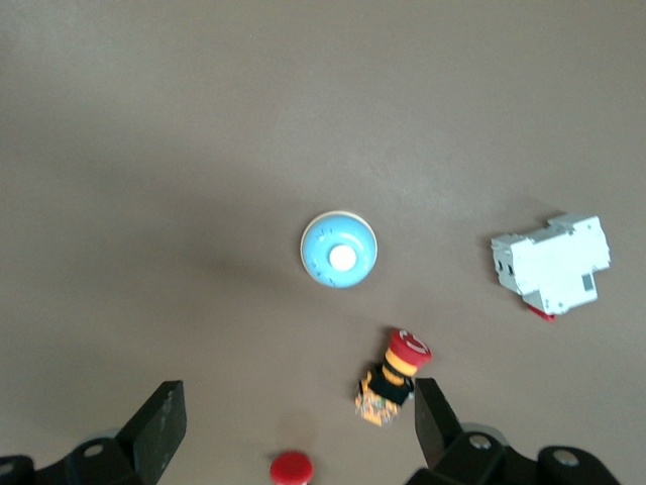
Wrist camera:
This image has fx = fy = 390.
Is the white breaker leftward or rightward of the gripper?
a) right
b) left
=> a
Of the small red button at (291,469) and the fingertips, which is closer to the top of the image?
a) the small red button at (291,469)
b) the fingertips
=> b
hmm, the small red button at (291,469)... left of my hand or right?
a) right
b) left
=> b
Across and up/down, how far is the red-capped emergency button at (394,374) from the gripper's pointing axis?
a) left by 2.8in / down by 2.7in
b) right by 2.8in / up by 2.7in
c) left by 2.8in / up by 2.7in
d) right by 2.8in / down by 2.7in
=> d
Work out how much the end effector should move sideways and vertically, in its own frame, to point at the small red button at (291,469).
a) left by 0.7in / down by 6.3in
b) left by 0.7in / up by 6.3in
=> a
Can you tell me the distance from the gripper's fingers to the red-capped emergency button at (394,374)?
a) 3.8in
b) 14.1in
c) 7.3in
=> c
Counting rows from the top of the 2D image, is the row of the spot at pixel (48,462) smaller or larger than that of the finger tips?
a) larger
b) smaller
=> a
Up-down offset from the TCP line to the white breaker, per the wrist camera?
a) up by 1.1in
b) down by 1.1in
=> a
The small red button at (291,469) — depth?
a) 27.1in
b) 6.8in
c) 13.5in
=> c
